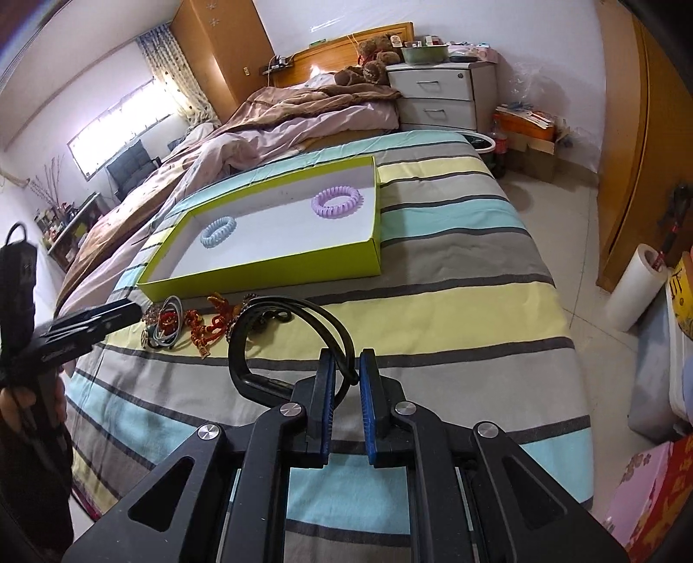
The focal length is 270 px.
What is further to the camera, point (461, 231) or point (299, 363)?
point (461, 231)

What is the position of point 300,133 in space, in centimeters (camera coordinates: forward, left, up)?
(86.9, 16.3, 59.2)

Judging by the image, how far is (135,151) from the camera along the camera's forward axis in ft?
5.704

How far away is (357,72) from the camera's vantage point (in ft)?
3.467

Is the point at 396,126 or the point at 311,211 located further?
the point at 396,126

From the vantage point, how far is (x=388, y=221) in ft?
0.765

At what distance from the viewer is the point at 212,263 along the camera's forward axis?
27.5 centimetres

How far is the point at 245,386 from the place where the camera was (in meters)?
0.119

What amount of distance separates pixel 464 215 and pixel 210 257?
0.273 metres

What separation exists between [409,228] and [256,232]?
16.8cm

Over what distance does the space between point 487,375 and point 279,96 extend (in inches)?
81.86

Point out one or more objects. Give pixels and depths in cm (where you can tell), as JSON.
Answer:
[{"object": "rumpled quilt", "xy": [276, 130], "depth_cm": 86.7}, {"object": "blue coil hair tie", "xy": [218, 231]}, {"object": "wooden wardrobe", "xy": [641, 142]}, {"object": "paper roll", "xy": [632, 286]}, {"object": "yellow-green box", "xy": [269, 272], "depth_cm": 20.3}, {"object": "black headband", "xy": [276, 329], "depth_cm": 19.2}]

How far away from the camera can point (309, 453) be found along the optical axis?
0.063 meters

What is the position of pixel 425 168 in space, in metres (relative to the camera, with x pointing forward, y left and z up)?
(0.281, -0.096, 0.144)

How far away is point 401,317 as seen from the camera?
169 millimetres

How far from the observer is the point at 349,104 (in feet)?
3.111

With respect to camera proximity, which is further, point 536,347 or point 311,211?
point 311,211

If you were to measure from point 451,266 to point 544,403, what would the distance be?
115 millimetres
